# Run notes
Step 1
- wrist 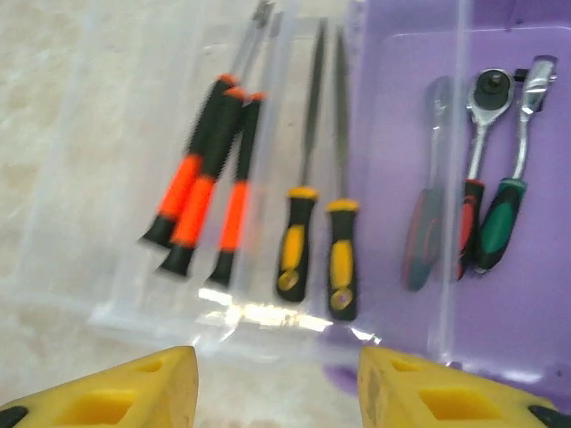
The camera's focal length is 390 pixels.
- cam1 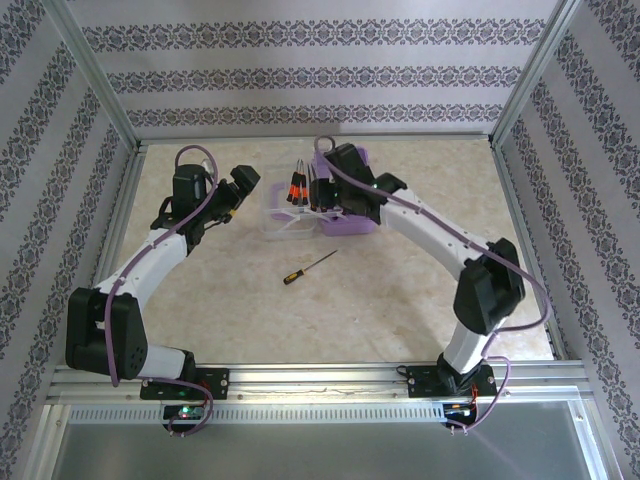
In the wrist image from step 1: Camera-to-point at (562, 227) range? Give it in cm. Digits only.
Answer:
24.9
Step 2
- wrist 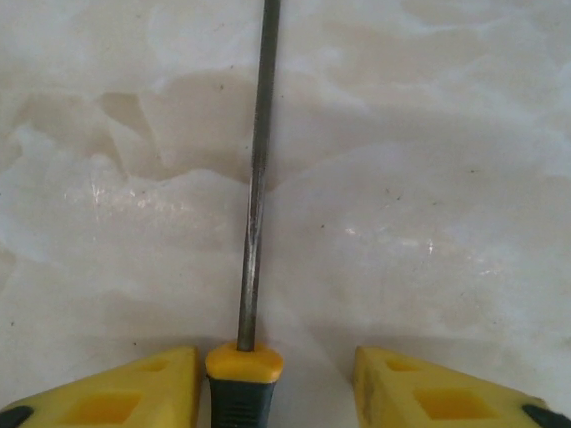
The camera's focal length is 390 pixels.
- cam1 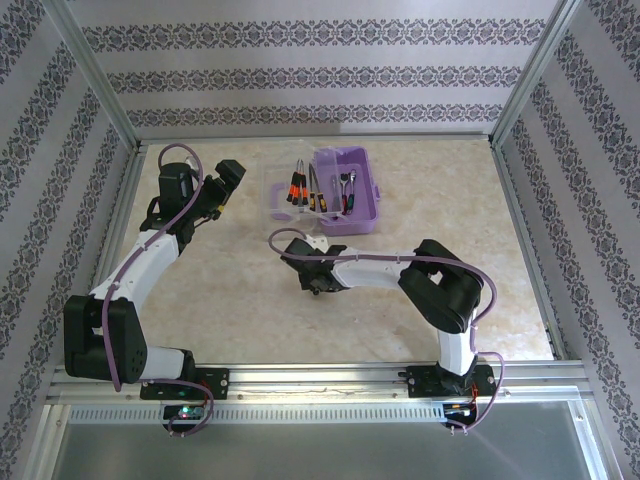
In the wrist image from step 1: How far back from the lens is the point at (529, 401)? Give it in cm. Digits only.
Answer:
6.5
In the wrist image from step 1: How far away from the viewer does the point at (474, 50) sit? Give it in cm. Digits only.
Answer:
29.2
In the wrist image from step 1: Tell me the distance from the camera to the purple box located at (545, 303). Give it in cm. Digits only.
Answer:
24.1
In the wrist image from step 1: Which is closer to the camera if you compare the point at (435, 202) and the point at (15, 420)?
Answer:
point at (15, 420)
